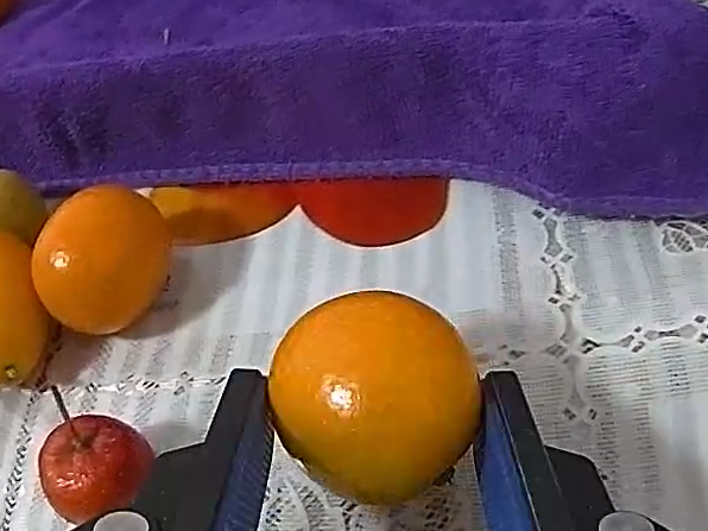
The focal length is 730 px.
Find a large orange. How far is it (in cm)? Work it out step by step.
Location: (368, 380)
Opposite edges: (300, 318), (449, 467)
Size in the image = sqrt((449 - 300)^2 + (467 - 318)^2) = 211 px
Real size: about 3.2 cm
Distance = focal length * real size / size in the image = 730 * 3.2 / 211 = 11.1 cm
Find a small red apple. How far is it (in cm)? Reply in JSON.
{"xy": [92, 466], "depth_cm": 12.3}
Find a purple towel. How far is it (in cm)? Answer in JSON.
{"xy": [539, 69], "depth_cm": 15.2}
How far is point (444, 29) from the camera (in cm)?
15.9
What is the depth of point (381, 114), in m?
0.172
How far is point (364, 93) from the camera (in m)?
0.170
